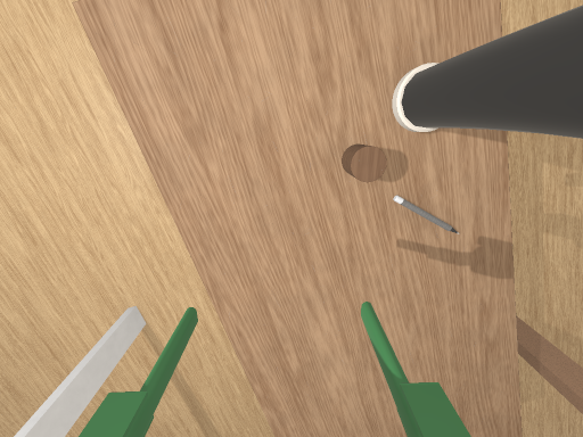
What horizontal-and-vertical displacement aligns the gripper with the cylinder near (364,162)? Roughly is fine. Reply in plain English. Approximately 11cm right and 8cm up.
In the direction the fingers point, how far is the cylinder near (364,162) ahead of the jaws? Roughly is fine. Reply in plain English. Roughly 21cm ahead of the tips.
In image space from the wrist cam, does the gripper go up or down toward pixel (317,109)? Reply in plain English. Camera frame says up.
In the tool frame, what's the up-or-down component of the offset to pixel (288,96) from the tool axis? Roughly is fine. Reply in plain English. Approximately 16cm up.
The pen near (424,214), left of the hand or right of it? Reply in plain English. It's right for the pen near (424,214).
